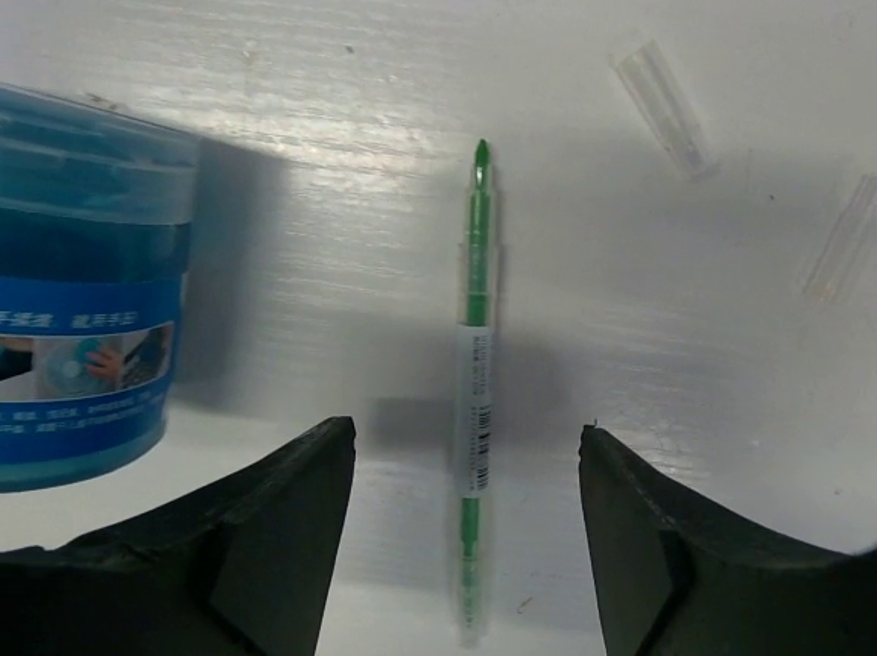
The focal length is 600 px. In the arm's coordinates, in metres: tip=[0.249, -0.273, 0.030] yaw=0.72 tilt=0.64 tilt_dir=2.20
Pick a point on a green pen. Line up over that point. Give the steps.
Green pen: at (478, 274)
Going straight down, the gripper lands at: (461, 413)
Error right in the image ≈ 0.005 m
Error up in the image ≈ 0.039 m
Image right, in the arm's axes = (cos(yaw), sin(yaw)) = (cos(0.72), sin(0.72)) = (0.752, 0.659)
Image up, in the arm's axes = (-sin(yaw), cos(yaw)) = (-0.659, 0.752)
Move = error right * image right + error up * image up = 0.005 * (0.752, 0.659) + 0.039 * (-0.659, 0.752) = (-0.022, 0.033) m
New position = tip + move = (0.249, -0.273) + (-0.022, 0.033) = (0.227, -0.240) m
Distance to move = sqrt((-0.022)^2 + 0.033^2) = 0.040 m
Lined up already (within 0.02 m)? 0.040 >= 0.02, so no
